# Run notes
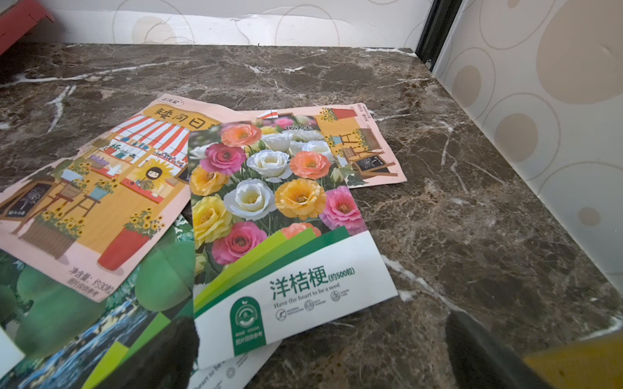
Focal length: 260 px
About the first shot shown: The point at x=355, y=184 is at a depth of 219 mm.
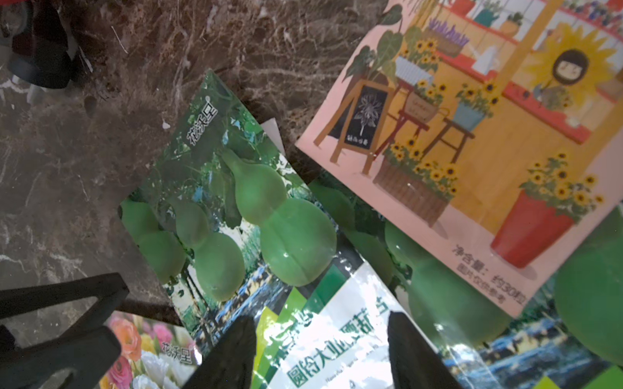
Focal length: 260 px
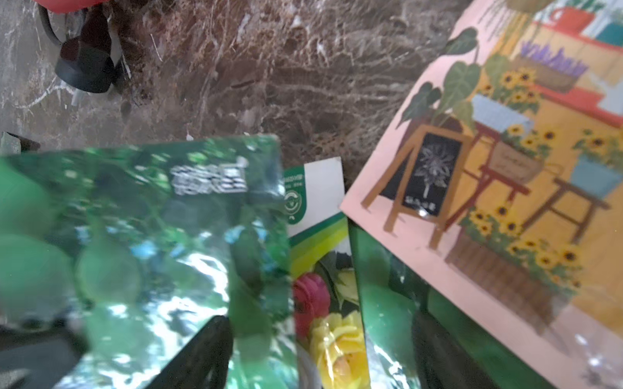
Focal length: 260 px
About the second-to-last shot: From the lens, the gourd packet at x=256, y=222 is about 145 mm away.
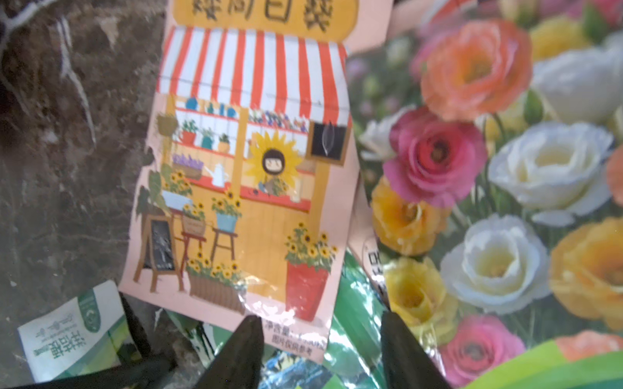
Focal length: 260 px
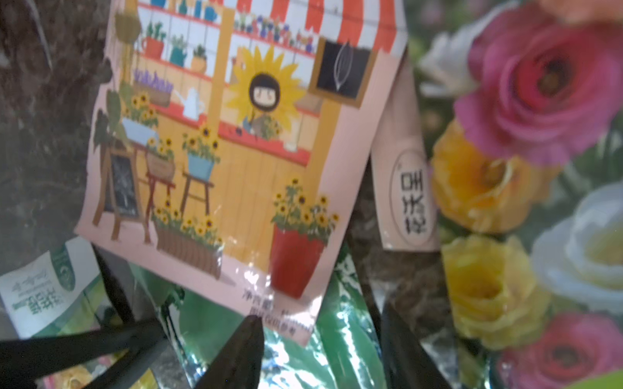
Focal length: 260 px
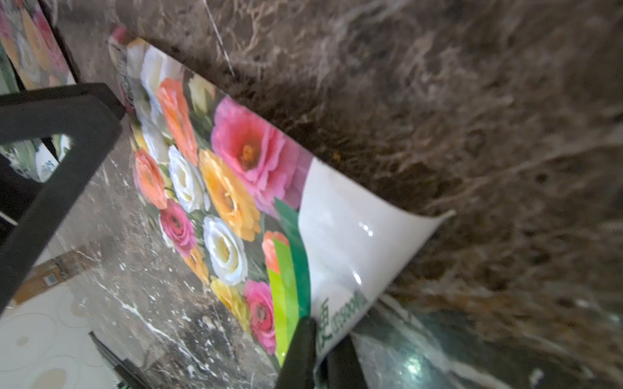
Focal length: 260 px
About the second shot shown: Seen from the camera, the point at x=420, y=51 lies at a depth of 105 mm.
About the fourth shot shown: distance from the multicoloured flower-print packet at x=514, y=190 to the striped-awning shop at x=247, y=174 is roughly 107 mm
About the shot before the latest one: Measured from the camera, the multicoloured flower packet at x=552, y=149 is 60 mm away.
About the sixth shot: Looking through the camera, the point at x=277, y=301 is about 110 mm away.
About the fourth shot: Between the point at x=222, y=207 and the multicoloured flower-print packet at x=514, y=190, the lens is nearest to the multicoloured flower-print packet at x=514, y=190.
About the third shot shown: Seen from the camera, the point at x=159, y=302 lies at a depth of 107 mm.
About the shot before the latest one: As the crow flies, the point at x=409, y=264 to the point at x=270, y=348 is 72 mm.
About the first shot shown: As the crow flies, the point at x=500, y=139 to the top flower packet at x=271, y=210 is 327 mm.
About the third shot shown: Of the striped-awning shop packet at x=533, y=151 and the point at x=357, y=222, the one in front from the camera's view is the striped-awning shop packet at x=533, y=151.
